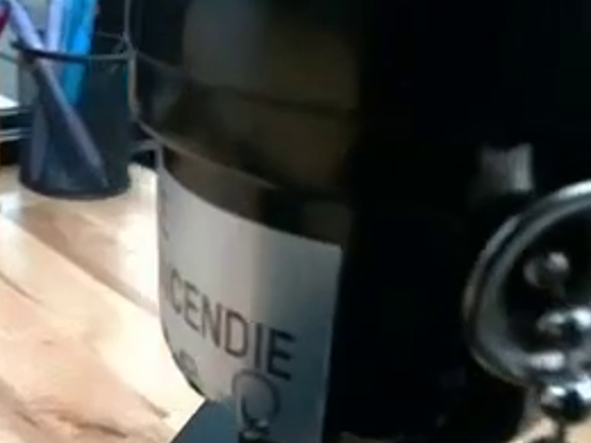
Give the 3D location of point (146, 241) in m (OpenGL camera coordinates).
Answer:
(-0.083, -0.012, -0.403)

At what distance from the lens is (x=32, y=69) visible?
0.434 metres

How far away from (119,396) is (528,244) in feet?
0.818

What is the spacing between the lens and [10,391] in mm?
271

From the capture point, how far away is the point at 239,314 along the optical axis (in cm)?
6.3

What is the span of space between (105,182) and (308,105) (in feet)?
1.334

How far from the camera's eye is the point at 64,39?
44.9 centimetres

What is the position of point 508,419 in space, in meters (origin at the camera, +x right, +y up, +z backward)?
(0.019, -0.017, -0.065)

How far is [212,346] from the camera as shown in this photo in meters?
0.065

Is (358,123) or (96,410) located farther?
(96,410)

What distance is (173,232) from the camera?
0.066 metres

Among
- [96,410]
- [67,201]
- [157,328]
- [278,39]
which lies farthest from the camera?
[67,201]

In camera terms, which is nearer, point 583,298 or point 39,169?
point 583,298

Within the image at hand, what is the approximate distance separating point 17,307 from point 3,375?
49mm

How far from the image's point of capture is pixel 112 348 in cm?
30.8

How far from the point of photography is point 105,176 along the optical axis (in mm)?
444
